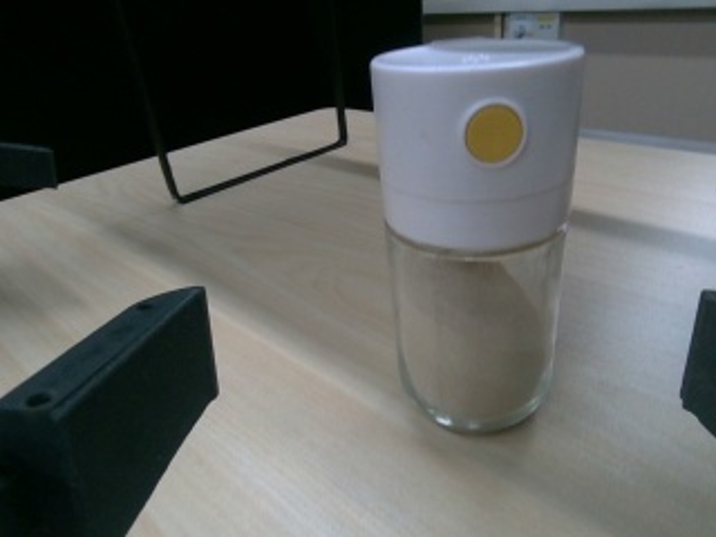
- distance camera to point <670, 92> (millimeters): 1323
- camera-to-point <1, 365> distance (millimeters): 248
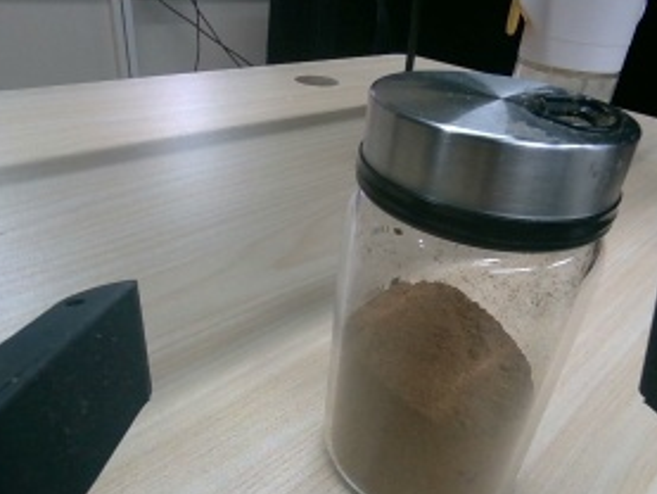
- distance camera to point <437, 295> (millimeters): 109
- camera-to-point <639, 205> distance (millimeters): 351
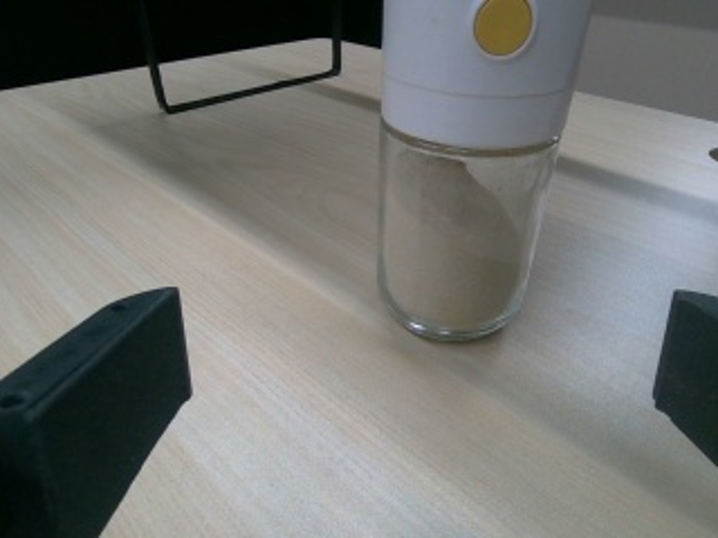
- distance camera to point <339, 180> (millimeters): 307
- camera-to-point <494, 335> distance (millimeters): 198
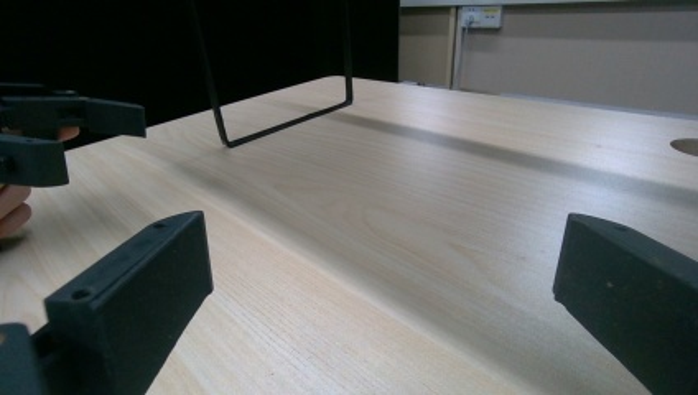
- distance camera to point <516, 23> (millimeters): 1414
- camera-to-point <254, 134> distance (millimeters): 385
